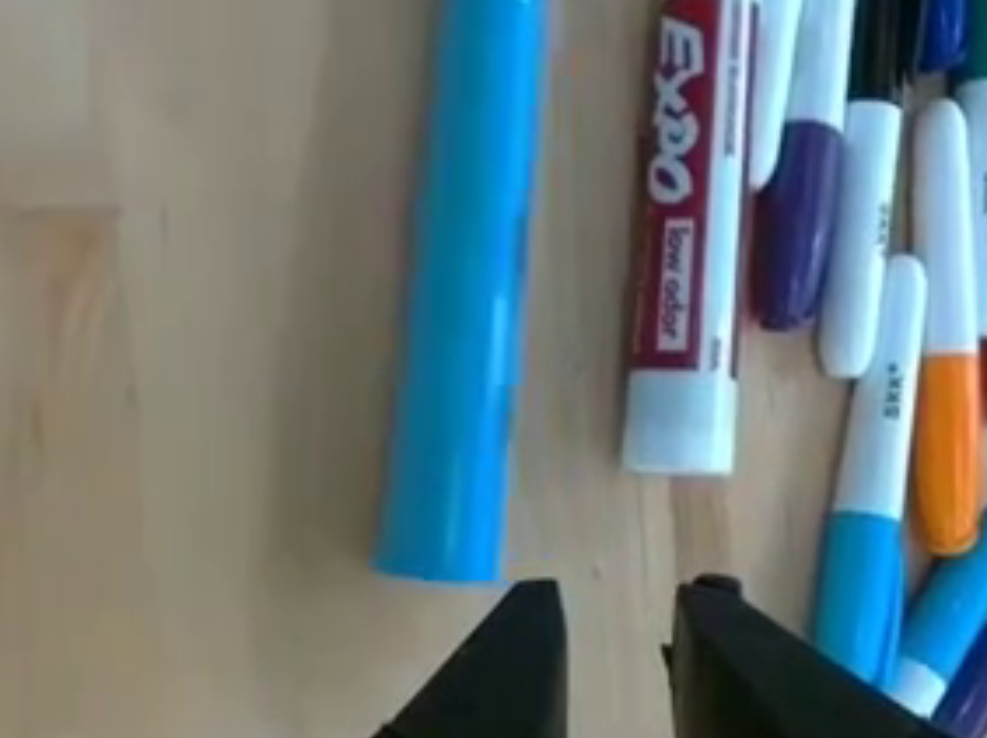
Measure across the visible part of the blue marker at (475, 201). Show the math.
Real span: about 1.5 cm
Edges: (421, 195), (525, 207)
Span in the image = sqrt((525 - 421)^2 + (207 - 195)^2) = 105 px
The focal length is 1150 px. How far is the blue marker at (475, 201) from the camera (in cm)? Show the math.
Distance from the camera = focal length * real span / span in the image = 1150 * 1.5 / 105 = 16.4 cm
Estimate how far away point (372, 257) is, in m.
0.176
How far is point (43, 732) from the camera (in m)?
0.155
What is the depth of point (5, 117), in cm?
15.3
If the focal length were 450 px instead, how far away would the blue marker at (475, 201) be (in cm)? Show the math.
Distance from the camera = focal length * real span / span in the image = 450 * 1.5 / 105 = 6.4 cm
